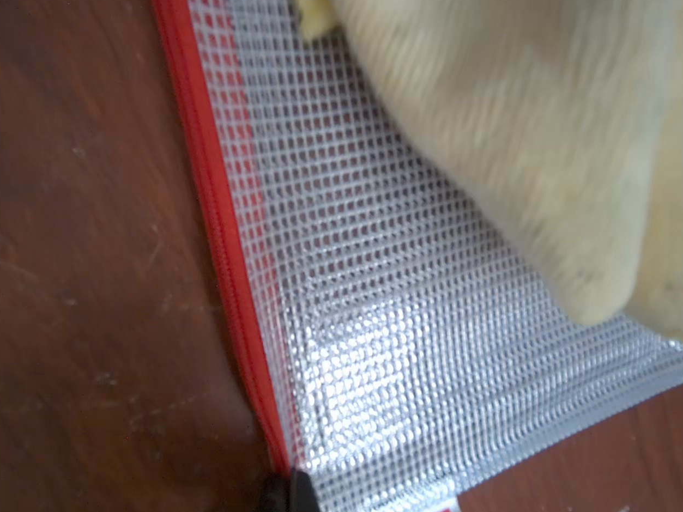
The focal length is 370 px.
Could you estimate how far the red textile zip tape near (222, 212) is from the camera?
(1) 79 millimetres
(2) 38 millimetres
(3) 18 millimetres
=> 1
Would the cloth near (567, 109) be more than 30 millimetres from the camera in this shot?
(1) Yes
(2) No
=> 1
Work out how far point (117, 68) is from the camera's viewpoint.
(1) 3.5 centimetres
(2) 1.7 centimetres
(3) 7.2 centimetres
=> 3
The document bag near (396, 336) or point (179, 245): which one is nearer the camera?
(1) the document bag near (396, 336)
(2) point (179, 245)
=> 2
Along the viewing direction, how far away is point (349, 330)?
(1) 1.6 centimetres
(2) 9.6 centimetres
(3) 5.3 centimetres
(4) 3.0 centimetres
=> 2
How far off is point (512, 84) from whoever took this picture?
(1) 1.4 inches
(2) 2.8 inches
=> 2
